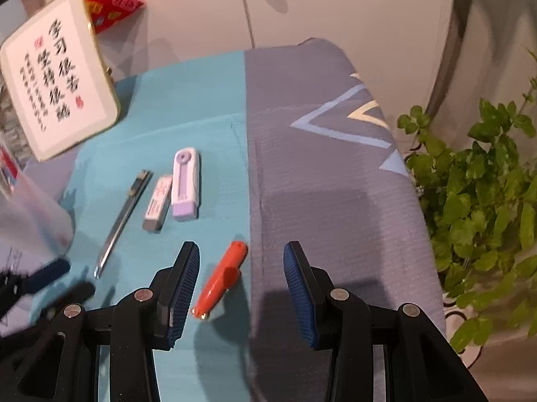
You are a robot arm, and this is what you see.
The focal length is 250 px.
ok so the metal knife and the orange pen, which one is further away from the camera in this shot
The metal knife.
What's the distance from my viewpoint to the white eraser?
0.219 m.
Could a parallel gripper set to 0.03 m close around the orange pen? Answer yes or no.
Yes.
